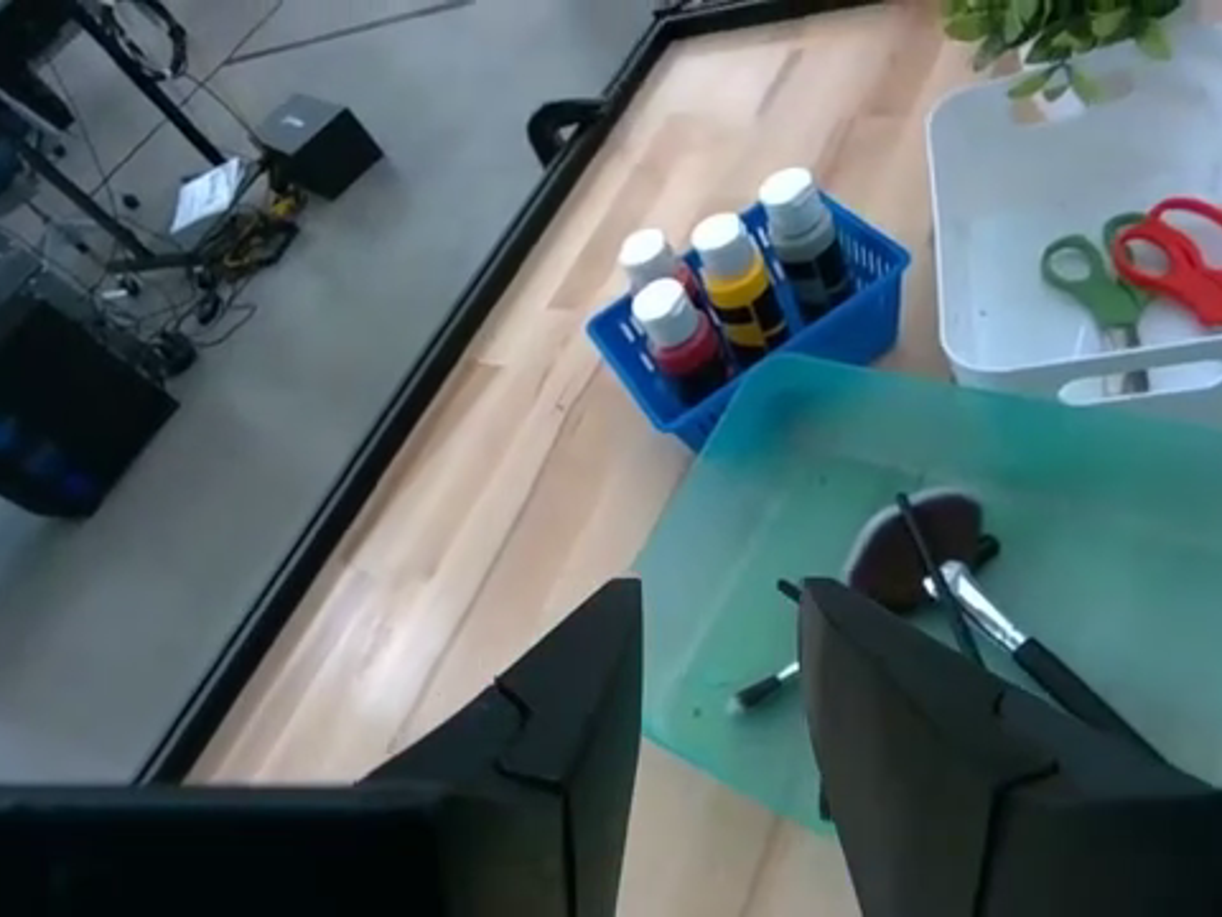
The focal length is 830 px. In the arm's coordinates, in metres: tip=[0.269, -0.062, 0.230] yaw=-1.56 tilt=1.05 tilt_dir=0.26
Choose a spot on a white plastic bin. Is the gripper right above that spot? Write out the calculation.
White plastic bin: at (1039, 179)
Where the gripper would land: (953, 910)
Gap right in the image ~ 0.120 m
Gap up in the image ~ 0.333 m
Image right, in the arm's axes = (cos(yaw), sin(yaw)) = (cos(-1.56), sin(-1.56)) = (0.011, -1.000)
Image up, in the arm's axes = (-sin(yaw), cos(yaw)) = (1.000, 0.011)
Move = gap right * image right + gap up * image up = 0.120 * (0.011, -1.000) + 0.333 * (1.000, 0.011) = (0.334, -0.116) m
Goal = tip + move = (0.269, -0.062) + (0.334, -0.116) = (0.603, -0.178) m
Distance to move = sqrt(0.334**2 + (-0.116)**2) = 0.354 m
Lined up (within 0.02 m)? 0.354 >= 0.02, so no
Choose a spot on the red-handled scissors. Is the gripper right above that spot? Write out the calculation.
Red-handled scissors: at (1192, 281)
Where the gripper would land: (953, 910)
Gap right in the image ~ 0.161 m
Gap up in the image ~ 0.242 m
Image right, in the arm's axes = (cos(yaw), sin(yaw)) = (cos(-1.56), sin(-1.56)) = (0.011, -1.000)
Image up, in the arm's axes = (-sin(yaw), cos(yaw)) = (1.000, 0.011)
Move = gap right * image right + gap up * image up = 0.161 * (0.011, -1.000) + 0.242 * (1.000, 0.011) = (0.244, -0.158) m
Goal = tip + move = (0.269, -0.062) + (0.244, -0.158) = (0.513, -0.220) m
Distance to move = sqrt(0.244**2 + (-0.158)**2) = 0.291 m
Lined up (within 0.02 m)? 0.291 >= 0.02, so no
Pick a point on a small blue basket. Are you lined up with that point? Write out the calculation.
Small blue basket: at (849, 334)
Where the gripper would land: (953, 910)
Gap right in the image ~ 0.008 m, after correcting for the viewing angle (in raw pixels, the point is left of the landing spot)
Gap up in the image ~ 0.254 m
Image right, in the arm's axes = (cos(yaw), sin(yaw)) = (cos(-1.56), sin(-1.56)) = (0.011, -1.000)
Image up, in the arm's axes = (-sin(yaw), cos(yaw)) = (1.000, 0.011)
Move = gap right * image right + gap up * image up = 0.008 * (0.011, -1.000) + 0.254 * (1.000, 0.011) = (0.254, -0.005) m
Goal = tip + move = (0.269, -0.062) + (0.254, -0.005) = (0.523, -0.067) m
Distance to move = sqrt(0.254**2 + (-0.005)**2) = 0.254 m
Lined up (within 0.02 m)? 0.254 >= 0.02, so no
